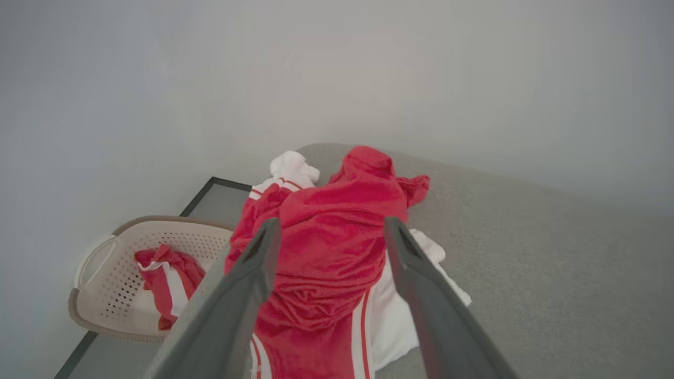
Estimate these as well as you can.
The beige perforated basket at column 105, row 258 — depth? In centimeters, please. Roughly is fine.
53 cm.
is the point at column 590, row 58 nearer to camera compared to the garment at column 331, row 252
No.
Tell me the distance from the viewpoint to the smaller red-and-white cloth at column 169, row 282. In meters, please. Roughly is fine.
0.56 m.
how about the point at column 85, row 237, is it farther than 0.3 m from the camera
Yes.
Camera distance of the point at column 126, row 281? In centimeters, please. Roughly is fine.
57 cm.
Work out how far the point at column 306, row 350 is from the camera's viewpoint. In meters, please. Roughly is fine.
0.22 m.
